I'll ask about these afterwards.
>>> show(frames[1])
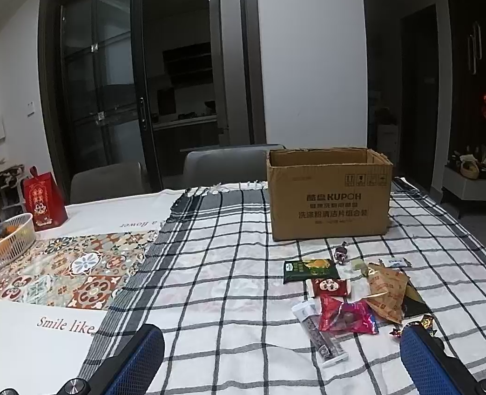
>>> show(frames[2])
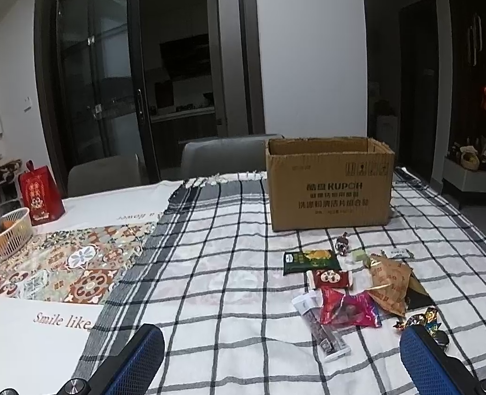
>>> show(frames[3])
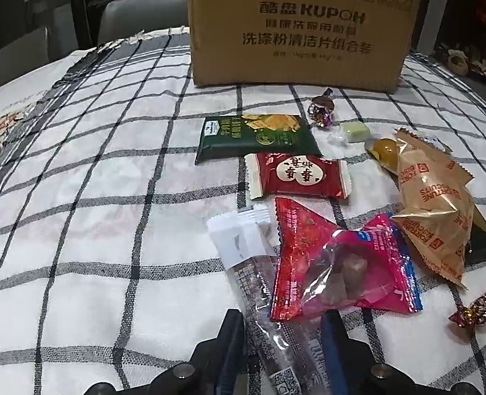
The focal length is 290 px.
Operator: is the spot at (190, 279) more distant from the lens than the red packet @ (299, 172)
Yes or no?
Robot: No.
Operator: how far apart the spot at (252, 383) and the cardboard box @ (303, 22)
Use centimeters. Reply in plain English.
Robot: About 29.2 centimetres, straight-line.
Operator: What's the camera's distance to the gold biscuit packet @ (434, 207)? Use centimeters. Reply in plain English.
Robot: 12.1 centimetres, roughly.
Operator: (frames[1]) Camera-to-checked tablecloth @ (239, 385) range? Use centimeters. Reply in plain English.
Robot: 26.4 centimetres, roughly.
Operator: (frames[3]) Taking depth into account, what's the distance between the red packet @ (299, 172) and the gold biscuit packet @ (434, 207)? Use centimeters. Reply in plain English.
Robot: Straight line: 7.8 centimetres.
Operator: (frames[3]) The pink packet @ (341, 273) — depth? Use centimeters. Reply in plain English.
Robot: The depth is 11.5 centimetres.
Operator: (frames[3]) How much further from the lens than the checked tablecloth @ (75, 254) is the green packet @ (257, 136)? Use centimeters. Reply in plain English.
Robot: Something like 5.3 centimetres.
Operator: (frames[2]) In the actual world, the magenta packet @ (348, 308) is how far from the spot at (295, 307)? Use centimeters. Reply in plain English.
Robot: My estimate is 7.2 centimetres.
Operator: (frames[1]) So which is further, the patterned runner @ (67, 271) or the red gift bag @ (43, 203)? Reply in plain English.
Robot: The red gift bag.
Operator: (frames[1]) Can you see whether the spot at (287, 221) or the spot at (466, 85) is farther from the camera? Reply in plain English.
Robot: The spot at (466, 85), by depth.
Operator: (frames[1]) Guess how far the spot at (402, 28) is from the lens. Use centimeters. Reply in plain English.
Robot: Estimated at 274.9 centimetres.
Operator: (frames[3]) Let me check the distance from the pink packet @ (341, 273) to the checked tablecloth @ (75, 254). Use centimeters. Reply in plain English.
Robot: The distance is about 15.1 centimetres.
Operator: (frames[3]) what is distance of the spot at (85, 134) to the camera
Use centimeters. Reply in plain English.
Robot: Looks like 24.8 centimetres.
